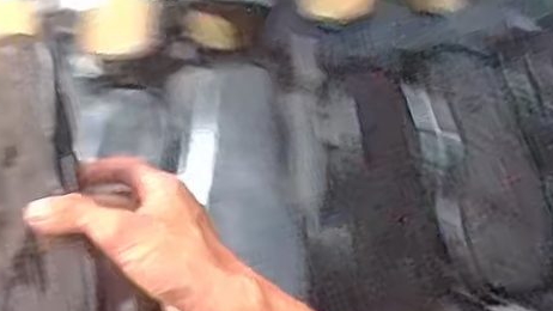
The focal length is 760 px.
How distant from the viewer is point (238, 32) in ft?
2.413

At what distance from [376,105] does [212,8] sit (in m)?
0.183

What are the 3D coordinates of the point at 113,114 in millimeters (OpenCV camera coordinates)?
(-147, -37, 679)

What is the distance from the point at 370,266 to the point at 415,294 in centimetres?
4.6

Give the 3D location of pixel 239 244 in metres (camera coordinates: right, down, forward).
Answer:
(-0.031, 0.073, 0.636)

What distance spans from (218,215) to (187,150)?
0.068 meters

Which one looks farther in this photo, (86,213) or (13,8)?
(13,8)

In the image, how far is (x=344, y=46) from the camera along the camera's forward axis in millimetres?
762

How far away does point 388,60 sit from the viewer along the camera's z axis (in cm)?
75.4

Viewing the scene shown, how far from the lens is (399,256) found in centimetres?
66.3

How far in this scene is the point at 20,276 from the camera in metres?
0.467

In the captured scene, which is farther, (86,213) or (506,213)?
(506,213)

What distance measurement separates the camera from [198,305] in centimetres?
42.7

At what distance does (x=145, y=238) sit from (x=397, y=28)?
0.406m

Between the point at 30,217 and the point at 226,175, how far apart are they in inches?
8.68

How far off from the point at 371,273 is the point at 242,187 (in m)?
0.131

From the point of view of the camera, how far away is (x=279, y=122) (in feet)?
2.282

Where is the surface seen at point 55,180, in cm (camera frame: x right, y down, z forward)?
(-14.2, 1.5, 48.7)

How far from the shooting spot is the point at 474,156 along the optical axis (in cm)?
69.9

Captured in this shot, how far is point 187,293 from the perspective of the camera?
0.427 metres
